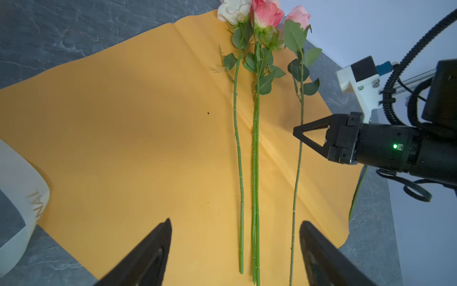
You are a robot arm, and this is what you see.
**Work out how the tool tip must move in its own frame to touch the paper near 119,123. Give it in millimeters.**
Left: 148 mm, up: 10 mm and forward: 144 mm.

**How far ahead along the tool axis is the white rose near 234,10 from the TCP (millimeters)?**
328 mm.

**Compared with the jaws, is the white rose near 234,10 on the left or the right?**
Right.

